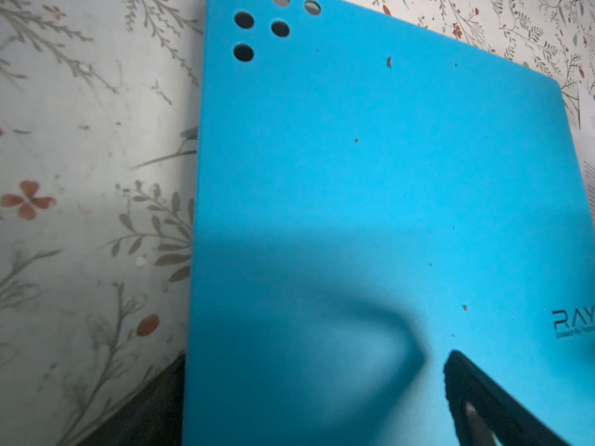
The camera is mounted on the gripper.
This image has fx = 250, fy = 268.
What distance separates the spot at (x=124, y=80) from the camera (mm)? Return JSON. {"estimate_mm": 110}
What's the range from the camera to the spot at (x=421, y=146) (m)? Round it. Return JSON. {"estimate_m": 0.12}
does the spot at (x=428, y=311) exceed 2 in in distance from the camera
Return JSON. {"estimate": true}
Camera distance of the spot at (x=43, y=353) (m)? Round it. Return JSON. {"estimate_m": 0.09}
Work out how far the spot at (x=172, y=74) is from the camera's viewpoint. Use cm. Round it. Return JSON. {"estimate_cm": 12}
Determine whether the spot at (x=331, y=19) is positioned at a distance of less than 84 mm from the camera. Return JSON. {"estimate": false}
